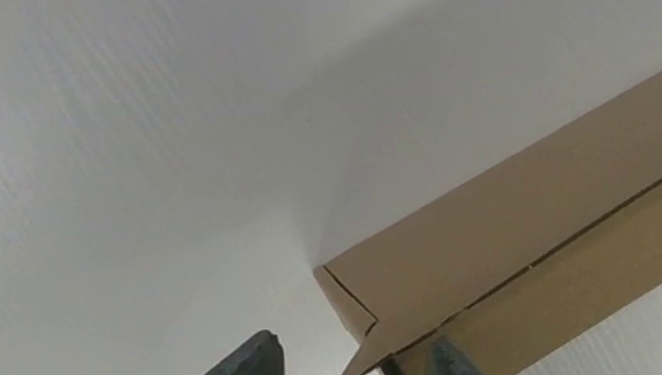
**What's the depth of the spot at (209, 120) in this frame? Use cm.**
29.5

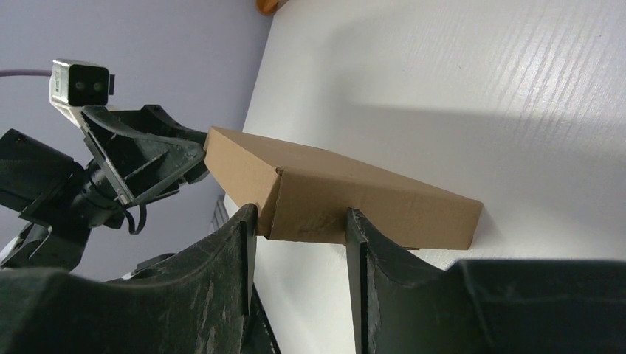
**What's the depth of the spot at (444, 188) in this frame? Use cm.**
21.1

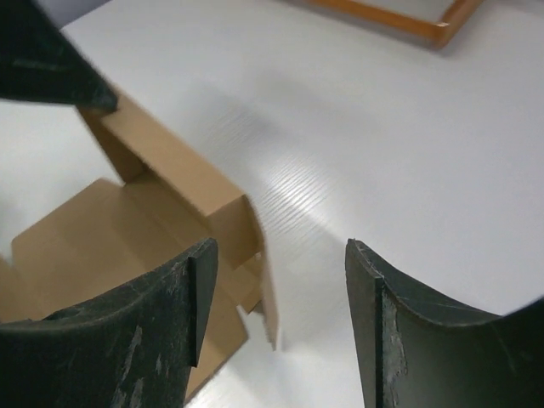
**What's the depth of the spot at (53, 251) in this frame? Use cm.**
38.9

